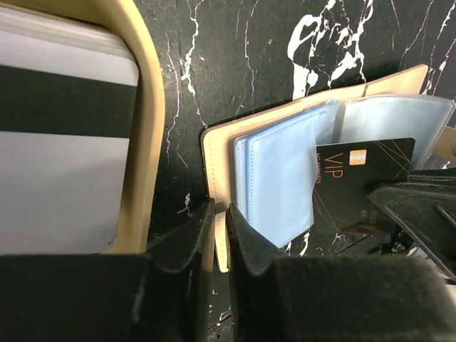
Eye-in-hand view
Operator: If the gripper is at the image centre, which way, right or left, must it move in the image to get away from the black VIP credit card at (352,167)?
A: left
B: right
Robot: A
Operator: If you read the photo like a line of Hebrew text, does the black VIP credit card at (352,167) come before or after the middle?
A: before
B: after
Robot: A
